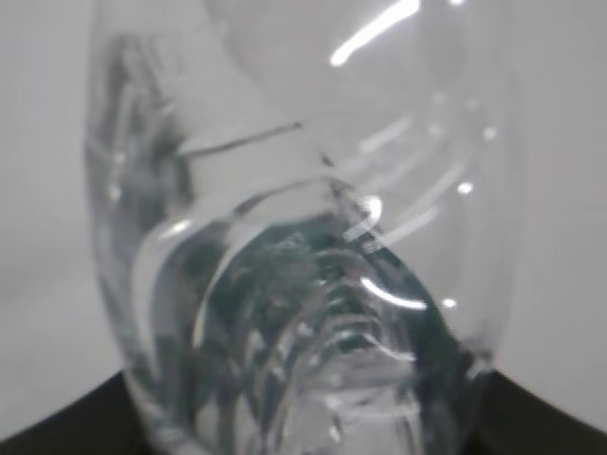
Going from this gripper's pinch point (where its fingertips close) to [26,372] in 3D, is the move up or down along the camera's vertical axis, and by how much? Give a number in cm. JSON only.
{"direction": "down", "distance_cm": 5.2}

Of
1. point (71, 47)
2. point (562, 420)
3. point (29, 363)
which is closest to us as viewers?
point (562, 420)

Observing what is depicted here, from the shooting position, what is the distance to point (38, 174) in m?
0.27

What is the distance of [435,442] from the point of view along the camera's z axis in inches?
3.14

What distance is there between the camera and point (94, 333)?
264 mm

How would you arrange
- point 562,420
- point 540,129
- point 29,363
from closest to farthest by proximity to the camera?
1. point 562,420
2. point 29,363
3. point 540,129

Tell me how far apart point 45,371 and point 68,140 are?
0.466 feet

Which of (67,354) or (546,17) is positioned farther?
(546,17)

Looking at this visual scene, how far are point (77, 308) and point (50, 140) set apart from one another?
0.10 m

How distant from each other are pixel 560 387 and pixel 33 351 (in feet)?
1.46

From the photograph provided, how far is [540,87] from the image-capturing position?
1.318 ft

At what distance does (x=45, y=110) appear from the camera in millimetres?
291

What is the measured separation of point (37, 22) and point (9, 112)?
81 millimetres

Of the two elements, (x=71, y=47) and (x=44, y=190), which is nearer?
(x=44, y=190)

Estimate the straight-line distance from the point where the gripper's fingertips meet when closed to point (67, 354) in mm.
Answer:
182

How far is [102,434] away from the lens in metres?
0.06

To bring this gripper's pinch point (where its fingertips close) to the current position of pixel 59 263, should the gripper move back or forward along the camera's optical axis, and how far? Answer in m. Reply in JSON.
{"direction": "forward", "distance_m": 0.140}

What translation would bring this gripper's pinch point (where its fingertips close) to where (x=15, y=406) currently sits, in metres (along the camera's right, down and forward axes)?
(-0.132, 0.065, 0.094)

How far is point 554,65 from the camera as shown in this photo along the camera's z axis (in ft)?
1.29

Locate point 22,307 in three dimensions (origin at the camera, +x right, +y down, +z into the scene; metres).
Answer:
(-0.142, 0.049, 0.235)

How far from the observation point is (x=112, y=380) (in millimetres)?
79

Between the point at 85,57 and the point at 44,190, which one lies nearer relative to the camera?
the point at 44,190

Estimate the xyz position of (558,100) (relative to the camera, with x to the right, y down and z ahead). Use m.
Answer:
(0.215, -0.094, 0.399)

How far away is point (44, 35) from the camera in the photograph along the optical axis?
31.2 centimetres

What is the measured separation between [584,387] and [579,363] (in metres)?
0.02

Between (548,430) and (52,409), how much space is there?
23.7cm

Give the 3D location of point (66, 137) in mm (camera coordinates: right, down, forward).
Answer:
(-152, -46, 298)
